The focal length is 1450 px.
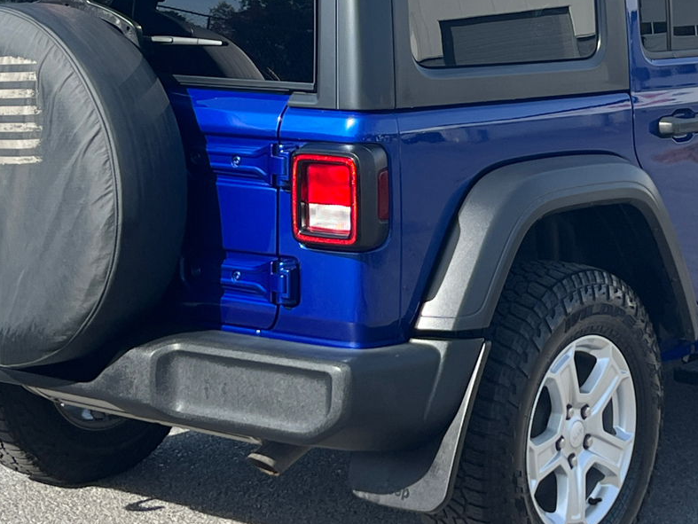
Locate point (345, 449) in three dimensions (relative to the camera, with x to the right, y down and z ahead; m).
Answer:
(-0.01, 0.44, 3.47)

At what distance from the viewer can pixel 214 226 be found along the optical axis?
3.57 m

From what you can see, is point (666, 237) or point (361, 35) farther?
point (666, 237)

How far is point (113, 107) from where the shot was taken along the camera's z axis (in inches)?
131

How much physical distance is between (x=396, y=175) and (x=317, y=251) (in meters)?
0.26

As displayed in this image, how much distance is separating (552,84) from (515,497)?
107cm

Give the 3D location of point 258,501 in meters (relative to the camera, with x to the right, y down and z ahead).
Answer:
(-0.28, 0.75, 4.67)

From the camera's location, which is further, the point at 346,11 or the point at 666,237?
the point at 666,237

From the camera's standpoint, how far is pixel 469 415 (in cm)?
354

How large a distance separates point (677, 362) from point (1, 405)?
2.06m

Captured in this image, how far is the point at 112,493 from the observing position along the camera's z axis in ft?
15.7

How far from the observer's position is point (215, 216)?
357cm

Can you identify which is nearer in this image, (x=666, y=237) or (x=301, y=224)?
(x=301, y=224)

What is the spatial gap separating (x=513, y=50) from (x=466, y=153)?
0.39 metres

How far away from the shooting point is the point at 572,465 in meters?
3.85

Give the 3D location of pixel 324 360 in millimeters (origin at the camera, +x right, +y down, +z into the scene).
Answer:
(-55, 224, 3337)

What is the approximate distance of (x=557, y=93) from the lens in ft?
12.5

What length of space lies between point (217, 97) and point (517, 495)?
1.23 metres

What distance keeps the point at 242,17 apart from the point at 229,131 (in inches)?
11.2

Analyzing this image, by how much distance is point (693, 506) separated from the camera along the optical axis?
4506 mm

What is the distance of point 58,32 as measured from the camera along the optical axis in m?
3.38
